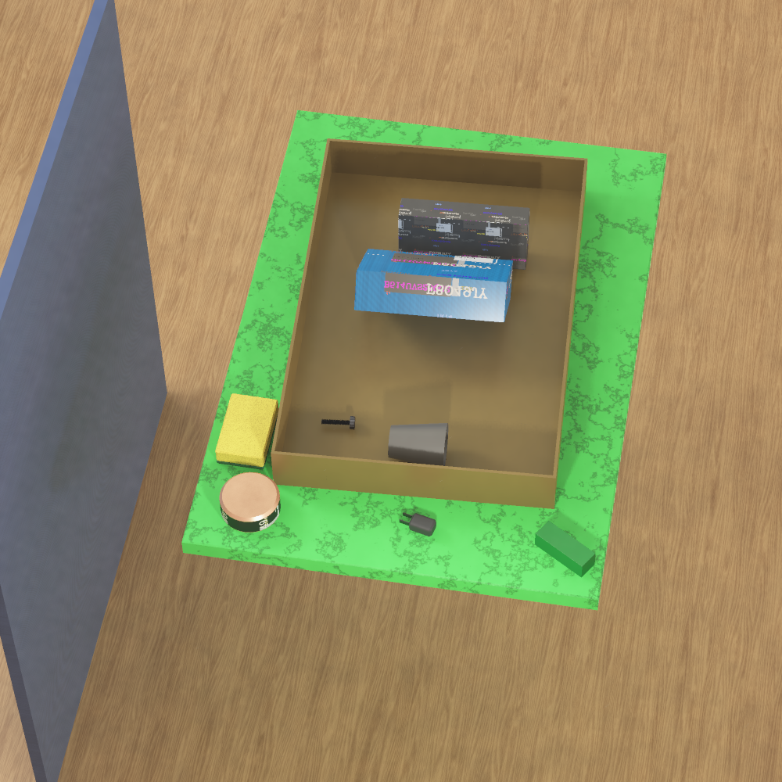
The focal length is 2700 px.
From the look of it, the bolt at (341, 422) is 3.9m from the camera.
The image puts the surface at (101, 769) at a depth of 4.5m.
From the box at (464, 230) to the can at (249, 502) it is 0.6m.
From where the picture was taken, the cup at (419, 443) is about 3.8m away.
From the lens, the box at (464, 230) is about 4.0m away.
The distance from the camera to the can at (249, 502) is 3.8m.
